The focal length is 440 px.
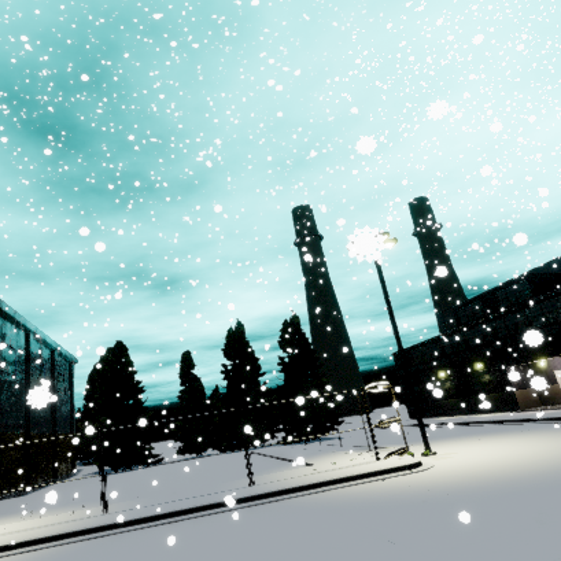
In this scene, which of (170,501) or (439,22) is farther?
(170,501)

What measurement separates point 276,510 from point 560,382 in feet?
101

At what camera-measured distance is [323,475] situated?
17.2 m

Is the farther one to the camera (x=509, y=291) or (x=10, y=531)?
(x=509, y=291)

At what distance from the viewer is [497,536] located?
26.7 feet

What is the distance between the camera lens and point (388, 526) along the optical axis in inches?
388

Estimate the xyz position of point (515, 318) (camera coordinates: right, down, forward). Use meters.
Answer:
(18.27, 3.08, 36.30)

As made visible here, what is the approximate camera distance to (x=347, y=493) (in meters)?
14.4

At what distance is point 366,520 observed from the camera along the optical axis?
10585 mm

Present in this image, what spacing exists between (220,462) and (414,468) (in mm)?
21025

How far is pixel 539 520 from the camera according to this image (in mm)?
8714

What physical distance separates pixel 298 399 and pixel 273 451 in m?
29.8

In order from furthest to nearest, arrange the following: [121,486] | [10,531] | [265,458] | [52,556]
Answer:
[265,458], [121,486], [10,531], [52,556]

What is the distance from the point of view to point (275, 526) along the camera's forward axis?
37.4 ft

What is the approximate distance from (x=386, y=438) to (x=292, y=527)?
24.3m

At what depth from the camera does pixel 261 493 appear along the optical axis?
1511cm

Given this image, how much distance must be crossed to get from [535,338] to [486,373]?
4010 centimetres

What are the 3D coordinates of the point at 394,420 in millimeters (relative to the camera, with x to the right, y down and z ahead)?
(5236, 6626, 21248)

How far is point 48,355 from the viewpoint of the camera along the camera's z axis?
52581 millimetres

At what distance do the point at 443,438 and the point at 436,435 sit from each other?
254cm

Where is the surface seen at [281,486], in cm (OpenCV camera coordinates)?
(-4, 751, 1608)

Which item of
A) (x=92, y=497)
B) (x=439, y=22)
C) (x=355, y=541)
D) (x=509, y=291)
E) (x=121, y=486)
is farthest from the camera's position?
(x=509, y=291)

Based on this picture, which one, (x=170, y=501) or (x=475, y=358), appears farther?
(x=475, y=358)
